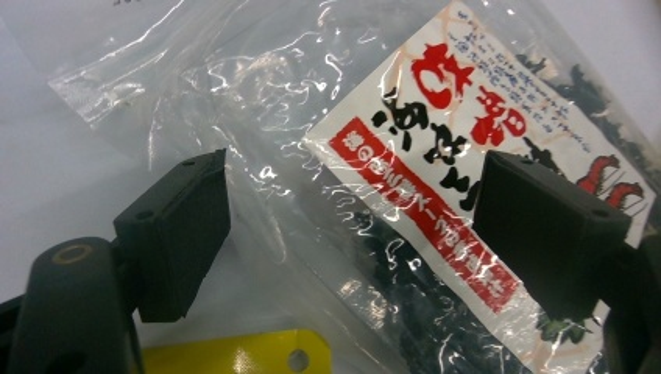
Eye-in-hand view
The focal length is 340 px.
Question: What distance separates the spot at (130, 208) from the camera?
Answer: I'd estimate 6.7 cm.

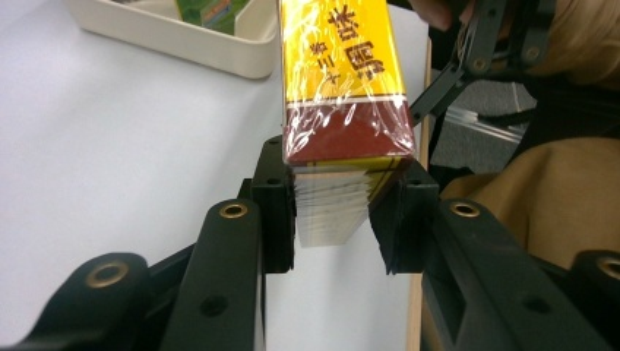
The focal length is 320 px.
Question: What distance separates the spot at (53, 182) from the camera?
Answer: I'd estimate 23.2 cm.

